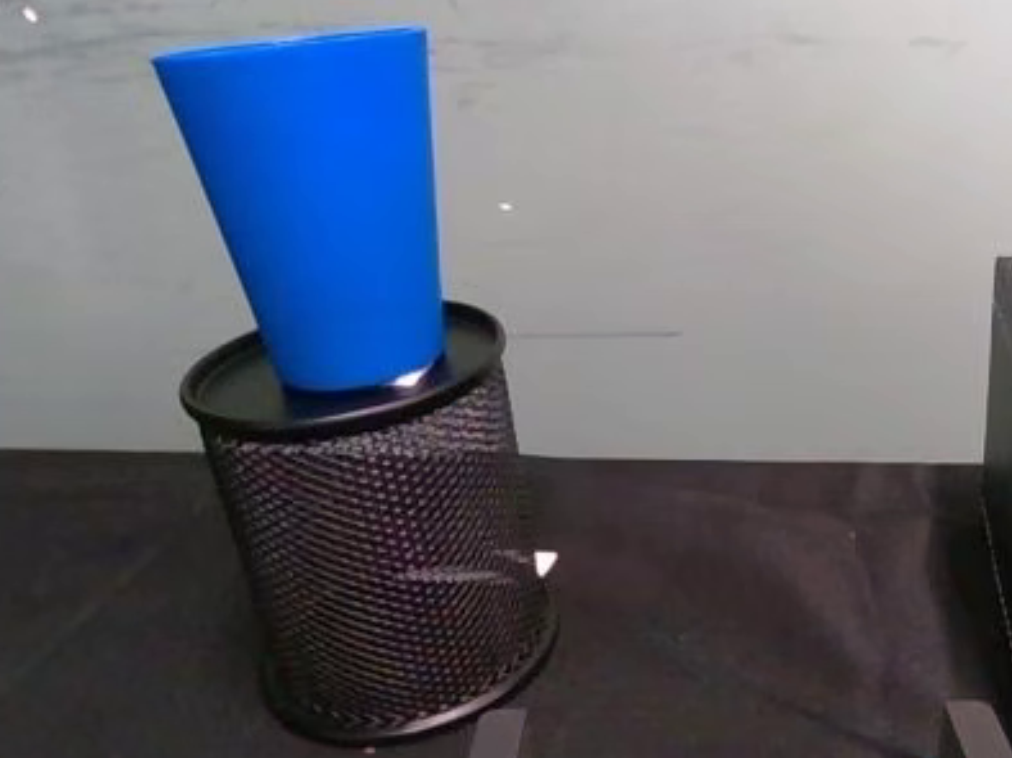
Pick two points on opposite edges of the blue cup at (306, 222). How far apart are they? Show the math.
Actual span ≈ 8.4 cm
Endpoints: (289, 38), (323, 393)
Apparent span = √((323 − 289)² + (393 − 38)²) = 357 px
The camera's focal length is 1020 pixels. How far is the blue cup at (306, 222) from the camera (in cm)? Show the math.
Distance = focal length × actual span ÷ apparent span = 1020 × 8.4 ÷ 357 = 24.0 cm
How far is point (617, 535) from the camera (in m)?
0.357
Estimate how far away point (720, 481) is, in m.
0.387
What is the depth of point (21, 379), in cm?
81.4
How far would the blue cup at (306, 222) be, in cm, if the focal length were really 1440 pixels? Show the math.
Distance = focal length × actual span ÷ apparent span = 1440 × 8.4 ÷ 357 = 33.9 cm
